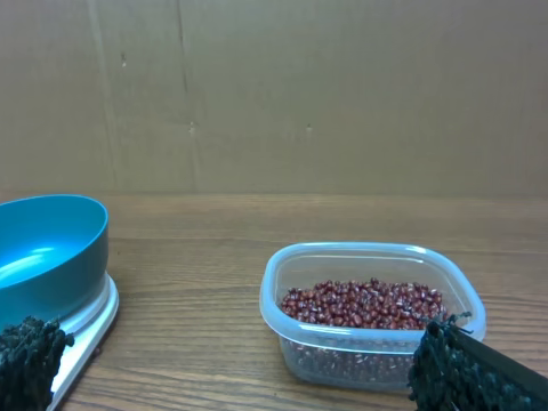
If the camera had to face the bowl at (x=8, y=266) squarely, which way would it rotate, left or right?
left
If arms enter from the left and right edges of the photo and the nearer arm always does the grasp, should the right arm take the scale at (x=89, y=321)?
no
